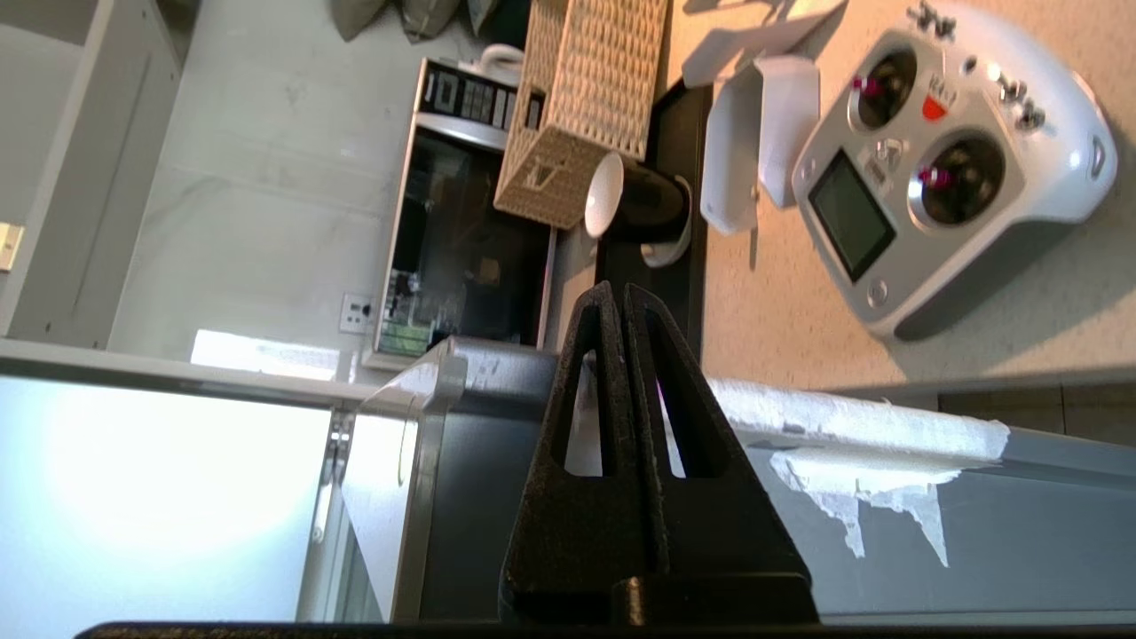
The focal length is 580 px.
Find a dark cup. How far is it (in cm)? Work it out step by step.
Location: (636, 211)
Endpoints: (589, 190), (687, 217)
Size in pixels = sqrt((687 - 589)**2 + (217 - 190)**2) = 102 px
Actual size ~ 11.4 cm
Distance from the camera = focal length * actual size / size in pixels = 580 * 11.4 / 102 = 64.8 cm
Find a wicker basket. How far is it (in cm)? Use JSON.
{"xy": [593, 45], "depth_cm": 71.8}
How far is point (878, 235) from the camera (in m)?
0.355
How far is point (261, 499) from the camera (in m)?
0.570
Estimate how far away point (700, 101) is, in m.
0.659
